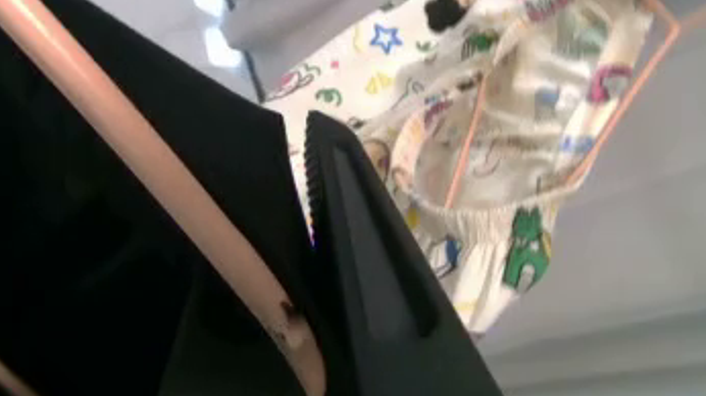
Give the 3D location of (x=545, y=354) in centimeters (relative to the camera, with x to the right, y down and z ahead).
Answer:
(29.2, 24.2, 111.6)

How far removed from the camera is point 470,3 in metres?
0.596

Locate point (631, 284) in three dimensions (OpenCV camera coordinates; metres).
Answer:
(0.385, 0.120, 1.023)

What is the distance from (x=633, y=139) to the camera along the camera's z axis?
1000 mm

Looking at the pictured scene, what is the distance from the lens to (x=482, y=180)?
0.441 metres

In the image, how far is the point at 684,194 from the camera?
967mm

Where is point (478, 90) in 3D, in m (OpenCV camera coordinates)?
(0.083, -0.074, 0.469)

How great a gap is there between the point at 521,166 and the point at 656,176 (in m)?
0.640

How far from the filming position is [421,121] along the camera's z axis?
46.9cm

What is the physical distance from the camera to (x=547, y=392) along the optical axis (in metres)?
1.113

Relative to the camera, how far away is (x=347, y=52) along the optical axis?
616mm

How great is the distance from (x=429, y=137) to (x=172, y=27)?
1146 mm

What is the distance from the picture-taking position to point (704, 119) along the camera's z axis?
37.23 inches

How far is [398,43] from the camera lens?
611mm
